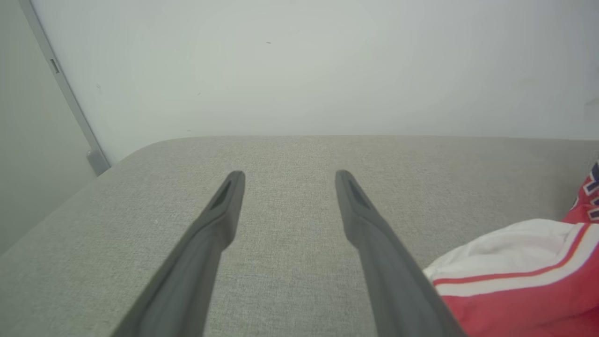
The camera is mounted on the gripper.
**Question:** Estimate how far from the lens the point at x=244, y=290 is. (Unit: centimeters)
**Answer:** It's roughly 19.7 cm from the lens.

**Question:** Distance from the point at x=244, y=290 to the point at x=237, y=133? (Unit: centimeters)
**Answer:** Straight line: 55.4 cm.

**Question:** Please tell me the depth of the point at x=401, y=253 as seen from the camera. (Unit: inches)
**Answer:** That's 2.6 in.

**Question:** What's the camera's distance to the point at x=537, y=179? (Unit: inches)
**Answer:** It's 11.7 in away.

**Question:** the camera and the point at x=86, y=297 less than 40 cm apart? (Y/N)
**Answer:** Y

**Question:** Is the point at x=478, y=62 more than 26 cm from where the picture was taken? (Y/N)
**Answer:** Y

